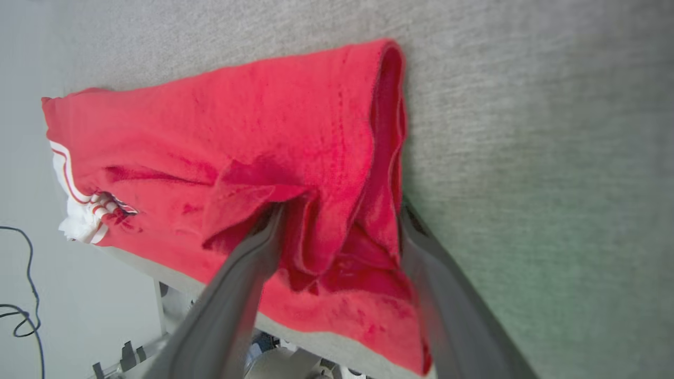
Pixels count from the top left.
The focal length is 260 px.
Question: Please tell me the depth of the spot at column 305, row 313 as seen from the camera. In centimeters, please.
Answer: 13.4 cm

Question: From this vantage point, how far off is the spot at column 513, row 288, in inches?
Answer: 3.1 in

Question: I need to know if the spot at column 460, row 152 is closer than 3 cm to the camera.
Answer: No

